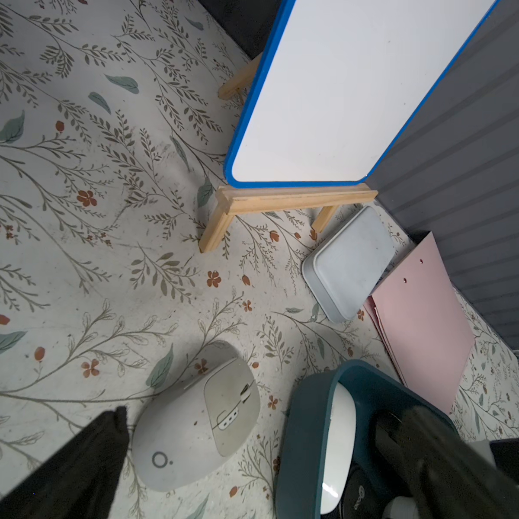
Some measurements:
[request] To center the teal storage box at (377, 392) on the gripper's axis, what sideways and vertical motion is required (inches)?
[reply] right: 5.4 inches, down: 7.6 inches
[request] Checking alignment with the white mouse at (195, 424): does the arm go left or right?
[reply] left
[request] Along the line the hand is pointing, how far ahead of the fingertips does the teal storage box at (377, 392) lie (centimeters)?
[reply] roughly 17.4 centimeters
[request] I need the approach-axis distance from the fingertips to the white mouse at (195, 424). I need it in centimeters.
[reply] roughly 7.2 centimeters
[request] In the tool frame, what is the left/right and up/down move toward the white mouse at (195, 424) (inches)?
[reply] left: 1.8 inches, down: 4.0 inches
